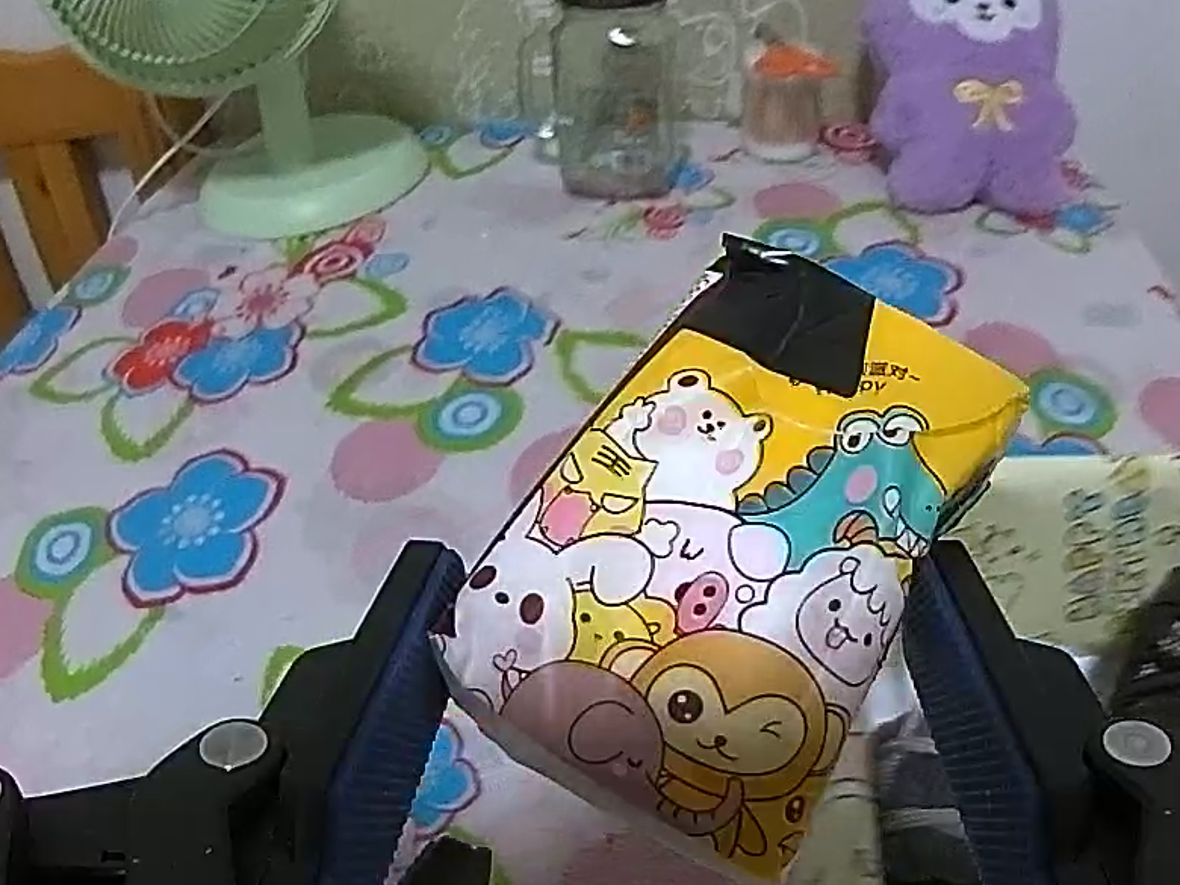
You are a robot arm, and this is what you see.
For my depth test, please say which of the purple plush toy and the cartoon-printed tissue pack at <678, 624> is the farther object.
The purple plush toy is deeper.
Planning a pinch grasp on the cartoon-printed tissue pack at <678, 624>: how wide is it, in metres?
Looks like 0.044 meters.
